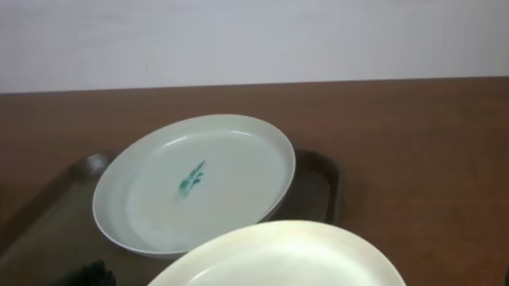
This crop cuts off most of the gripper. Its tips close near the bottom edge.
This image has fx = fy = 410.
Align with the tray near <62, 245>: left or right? My answer: left.
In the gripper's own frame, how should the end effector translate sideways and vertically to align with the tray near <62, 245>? Move the gripper 21.5 centimeters left and 16.9 centimeters down.
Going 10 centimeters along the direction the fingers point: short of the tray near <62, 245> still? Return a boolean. true
